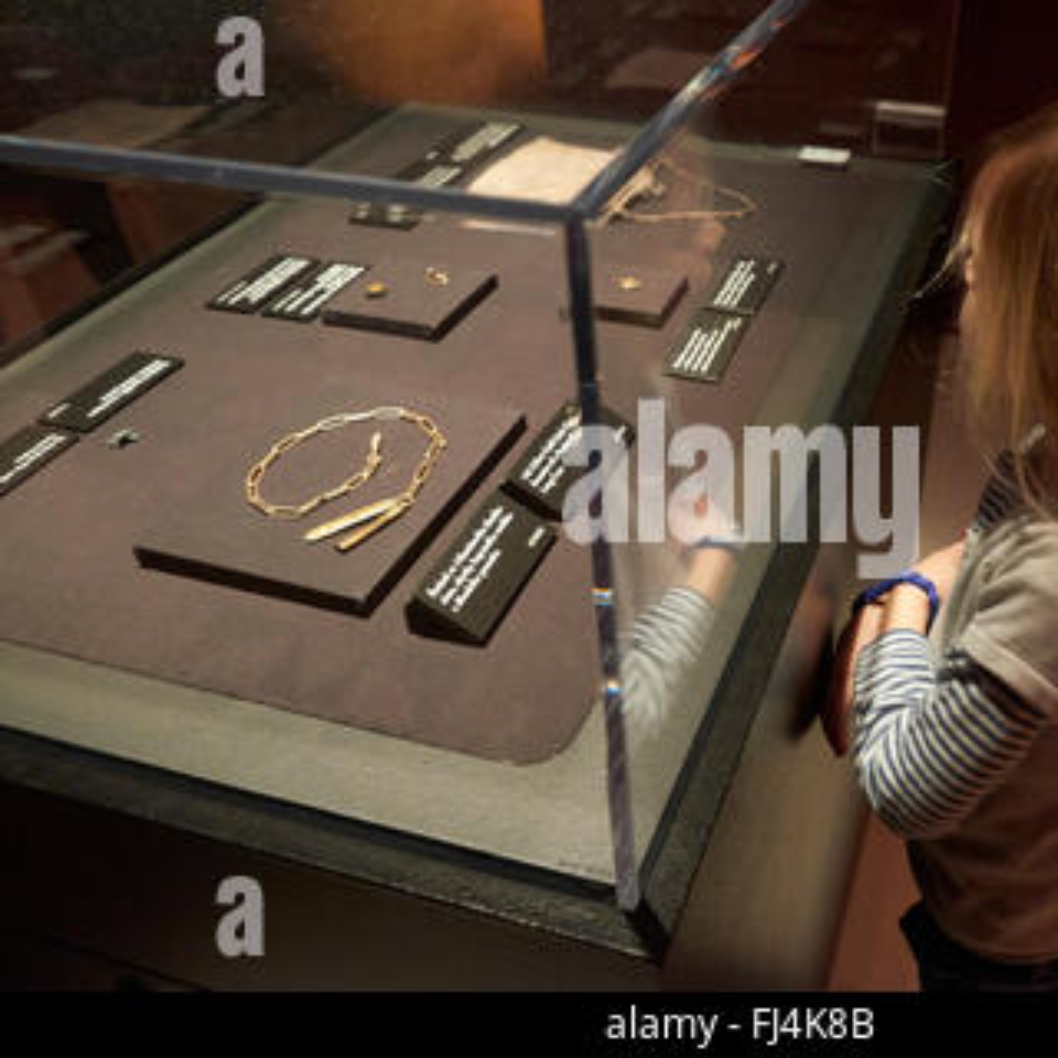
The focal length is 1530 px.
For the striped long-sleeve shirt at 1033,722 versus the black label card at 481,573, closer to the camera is the striped long-sleeve shirt.
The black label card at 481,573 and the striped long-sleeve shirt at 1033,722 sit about 0.393 m from each other.
